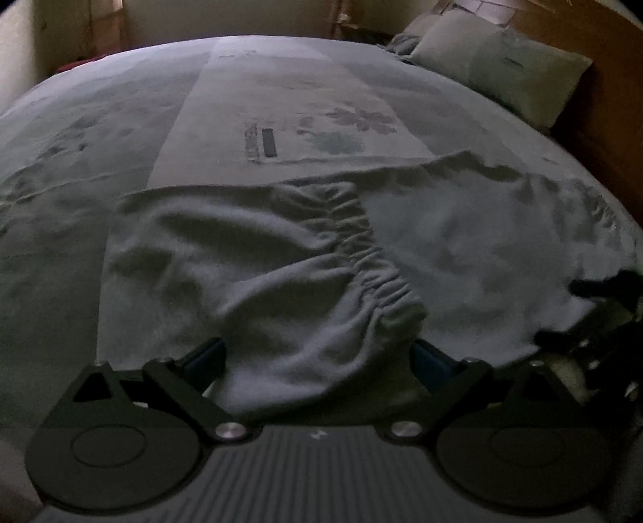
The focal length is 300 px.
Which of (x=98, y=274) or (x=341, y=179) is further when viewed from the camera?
(x=341, y=179)

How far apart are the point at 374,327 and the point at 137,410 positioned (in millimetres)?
118

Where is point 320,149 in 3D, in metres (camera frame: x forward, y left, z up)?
(0.327, -0.001, 0.141)

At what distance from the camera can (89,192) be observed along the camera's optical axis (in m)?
0.226

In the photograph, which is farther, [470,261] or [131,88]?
[131,88]

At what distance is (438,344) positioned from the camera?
17.6 centimetres

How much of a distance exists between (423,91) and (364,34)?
148.0 centimetres

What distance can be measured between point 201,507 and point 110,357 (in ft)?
0.476

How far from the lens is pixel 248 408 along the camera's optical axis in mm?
125

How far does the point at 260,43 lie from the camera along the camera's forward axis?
0.823 meters

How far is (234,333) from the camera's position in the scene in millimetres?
154

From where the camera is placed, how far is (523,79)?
621 millimetres

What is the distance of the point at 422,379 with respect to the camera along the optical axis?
120 millimetres

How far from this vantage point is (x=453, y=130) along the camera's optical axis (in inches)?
17.80

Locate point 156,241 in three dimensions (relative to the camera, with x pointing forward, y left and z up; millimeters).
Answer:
(184, 112, 20)

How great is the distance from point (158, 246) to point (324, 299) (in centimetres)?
11.8

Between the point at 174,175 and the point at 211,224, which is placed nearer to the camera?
the point at 211,224

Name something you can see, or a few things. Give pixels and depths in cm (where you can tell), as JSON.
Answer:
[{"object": "printed flower panel", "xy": [281, 101], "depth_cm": 41.3}, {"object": "bed", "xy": [80, 161], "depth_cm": 26.1}, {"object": "wooden headboard", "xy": [603, 121]}, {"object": "grey garment", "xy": [462, 250], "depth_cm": 23.7}, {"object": "gathered elastic waistband", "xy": [362, 250], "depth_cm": 18.9}, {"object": "pillow", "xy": [502, 77], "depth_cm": 67.8}]
